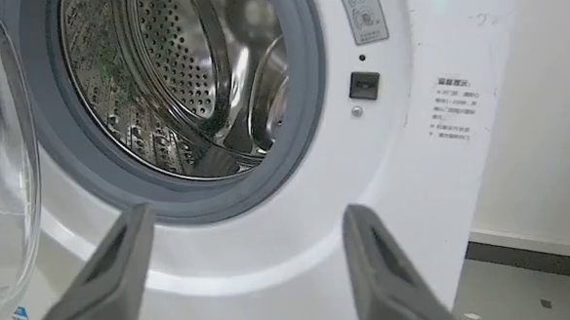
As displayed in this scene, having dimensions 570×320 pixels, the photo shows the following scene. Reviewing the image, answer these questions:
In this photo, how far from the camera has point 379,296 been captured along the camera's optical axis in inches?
3.40

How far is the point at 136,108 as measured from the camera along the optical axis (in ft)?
2.647

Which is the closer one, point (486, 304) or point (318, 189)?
point (318, 189)

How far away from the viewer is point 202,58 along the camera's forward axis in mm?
830

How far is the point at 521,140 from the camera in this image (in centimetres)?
86.4

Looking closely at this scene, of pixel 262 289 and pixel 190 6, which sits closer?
pixel 262 289

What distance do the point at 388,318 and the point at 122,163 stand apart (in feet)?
1.724

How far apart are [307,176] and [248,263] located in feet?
0.404

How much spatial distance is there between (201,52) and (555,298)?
763 mm

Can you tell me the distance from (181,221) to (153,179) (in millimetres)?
83

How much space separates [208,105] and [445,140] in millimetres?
553

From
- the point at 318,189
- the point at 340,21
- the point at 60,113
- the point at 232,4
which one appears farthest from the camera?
the point at 232,4

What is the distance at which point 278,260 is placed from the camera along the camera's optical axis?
19.23 inches

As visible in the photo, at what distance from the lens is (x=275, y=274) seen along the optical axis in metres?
0.487

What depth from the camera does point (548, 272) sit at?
3.101ft

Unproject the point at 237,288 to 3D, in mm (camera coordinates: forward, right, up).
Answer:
(503, -51, -136)

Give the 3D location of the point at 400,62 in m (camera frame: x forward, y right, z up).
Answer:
(0.381, 0.086, 0.073)

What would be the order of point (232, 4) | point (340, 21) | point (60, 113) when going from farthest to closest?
point (232, 4) > point (60, 113) > point (340, 21)

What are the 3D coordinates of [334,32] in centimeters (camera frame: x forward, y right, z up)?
(39.1, 3.7, 9.9)

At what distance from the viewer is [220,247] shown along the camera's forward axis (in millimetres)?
504

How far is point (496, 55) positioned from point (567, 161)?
61.2 centimetres

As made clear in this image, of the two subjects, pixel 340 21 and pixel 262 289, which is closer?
pixel 340 21

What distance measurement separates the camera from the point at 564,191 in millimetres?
880
